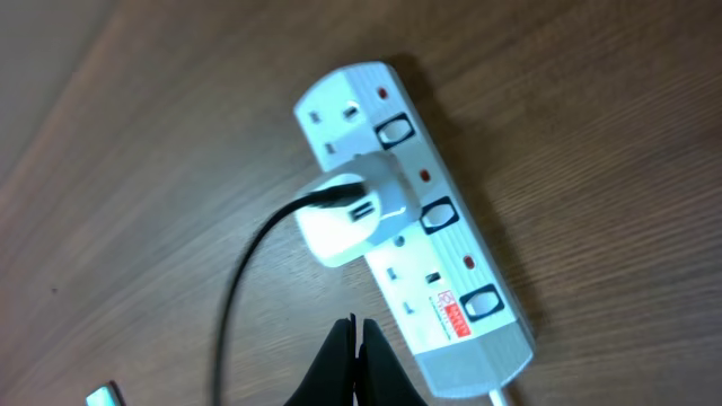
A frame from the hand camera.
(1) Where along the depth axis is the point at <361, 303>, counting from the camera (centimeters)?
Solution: 25.9 cm
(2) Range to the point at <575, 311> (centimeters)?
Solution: 19.7 cm
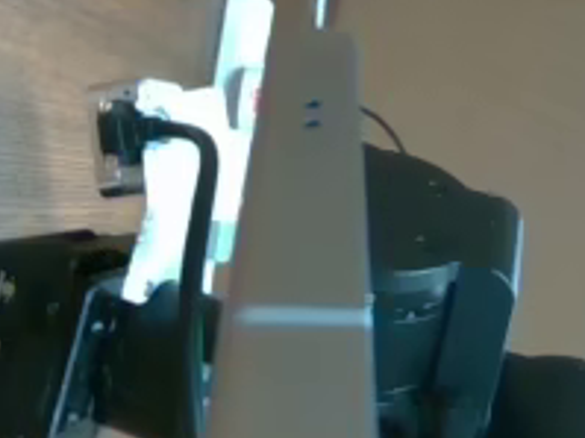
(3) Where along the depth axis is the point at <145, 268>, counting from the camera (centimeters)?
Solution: 32.8 cm
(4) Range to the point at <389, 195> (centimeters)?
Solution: 27.3 cm
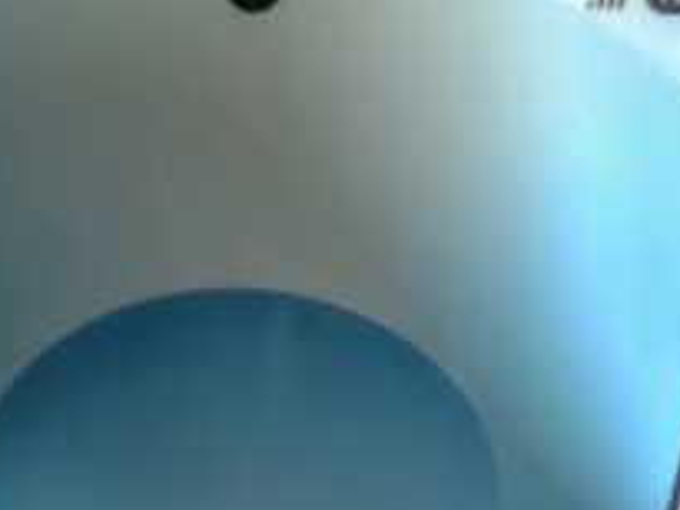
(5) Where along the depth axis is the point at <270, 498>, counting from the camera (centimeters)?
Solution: 8.0 cm
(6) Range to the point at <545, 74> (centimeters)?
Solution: 6.9 cm
